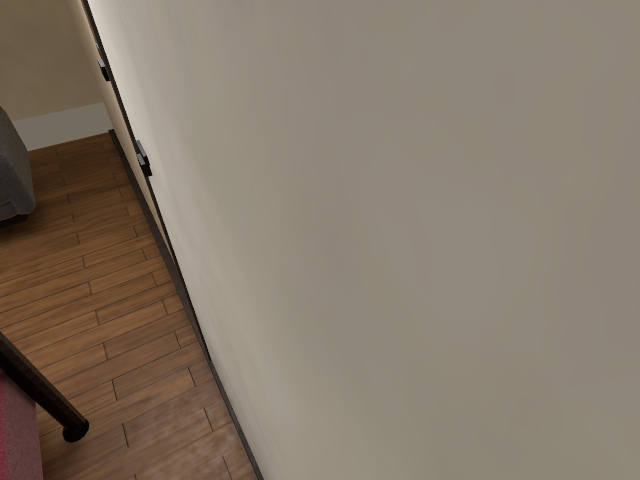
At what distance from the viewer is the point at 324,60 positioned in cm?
14.9

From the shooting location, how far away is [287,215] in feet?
0.808

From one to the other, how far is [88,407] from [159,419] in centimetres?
37.8

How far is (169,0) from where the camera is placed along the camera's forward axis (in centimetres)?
30.8

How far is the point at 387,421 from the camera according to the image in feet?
0.730

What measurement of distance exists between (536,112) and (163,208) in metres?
1.231

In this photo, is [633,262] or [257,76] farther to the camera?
[257,76]

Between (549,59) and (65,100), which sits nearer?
(549,59)

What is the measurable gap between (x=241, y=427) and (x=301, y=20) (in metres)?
1.974

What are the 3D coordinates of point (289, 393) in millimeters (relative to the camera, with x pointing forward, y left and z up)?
(457, 34, -173)

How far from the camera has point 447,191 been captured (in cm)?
11.7

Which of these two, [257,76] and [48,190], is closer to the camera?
[257,76]

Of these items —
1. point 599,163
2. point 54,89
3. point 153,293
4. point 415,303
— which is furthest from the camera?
point 54,89

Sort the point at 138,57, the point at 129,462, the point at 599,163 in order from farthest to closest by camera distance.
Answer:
1. the point at 129,462
2. the point at 138,57
3. the point at 599,163

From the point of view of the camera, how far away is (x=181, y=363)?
7.320ft

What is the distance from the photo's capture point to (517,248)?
0.102 metres

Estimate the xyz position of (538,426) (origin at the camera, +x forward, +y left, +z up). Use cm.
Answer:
(11.8, -6.3, -5.4)

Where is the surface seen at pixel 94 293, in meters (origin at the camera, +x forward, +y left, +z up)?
(2.563, 1.421, -0.337)

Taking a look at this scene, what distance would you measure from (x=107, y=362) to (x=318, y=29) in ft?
8.207

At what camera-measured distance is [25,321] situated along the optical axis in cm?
241.0

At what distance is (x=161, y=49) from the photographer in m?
0.400

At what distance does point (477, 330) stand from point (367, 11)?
0.102m

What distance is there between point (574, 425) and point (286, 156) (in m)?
0.165
